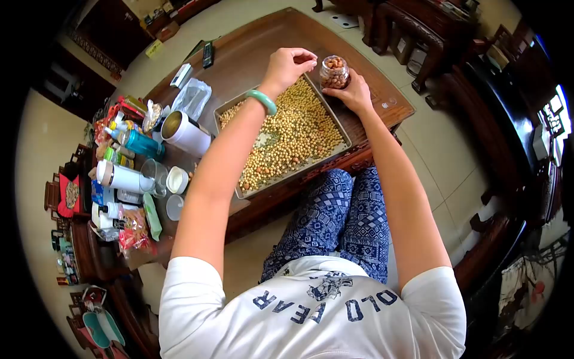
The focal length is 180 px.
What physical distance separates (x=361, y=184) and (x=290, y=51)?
1.295ft

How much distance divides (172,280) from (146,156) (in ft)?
1.661

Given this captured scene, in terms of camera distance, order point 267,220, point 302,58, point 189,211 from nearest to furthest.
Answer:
point 189,211
point 302,58
point 267,220

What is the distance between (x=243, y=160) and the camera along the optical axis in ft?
1.047

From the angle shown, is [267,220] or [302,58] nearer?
[302,58]

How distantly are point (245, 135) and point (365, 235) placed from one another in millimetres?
409

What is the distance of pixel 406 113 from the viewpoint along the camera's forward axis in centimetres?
41.7

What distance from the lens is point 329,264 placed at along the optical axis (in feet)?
1.354

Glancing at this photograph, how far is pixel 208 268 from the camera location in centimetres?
20.0

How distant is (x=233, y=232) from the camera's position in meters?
0.651

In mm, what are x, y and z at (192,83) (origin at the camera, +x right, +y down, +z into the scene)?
(-335, -311, 467)

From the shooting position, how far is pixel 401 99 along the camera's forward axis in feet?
1.398

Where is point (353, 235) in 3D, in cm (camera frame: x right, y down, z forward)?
(17.2, 16.5, 50.7)

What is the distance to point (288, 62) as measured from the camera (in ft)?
0.966

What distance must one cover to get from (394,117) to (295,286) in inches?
18.15

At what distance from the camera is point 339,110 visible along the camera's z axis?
451 mm

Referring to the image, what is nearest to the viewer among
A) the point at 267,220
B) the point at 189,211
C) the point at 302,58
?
the point at 189,211

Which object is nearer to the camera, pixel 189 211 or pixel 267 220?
pixel 189 211

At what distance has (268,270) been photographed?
1.683ft

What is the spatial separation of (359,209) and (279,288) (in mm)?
329

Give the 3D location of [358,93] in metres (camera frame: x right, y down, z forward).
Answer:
(0.149, -0.202, 0.382)

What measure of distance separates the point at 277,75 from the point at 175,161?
0.628 metres
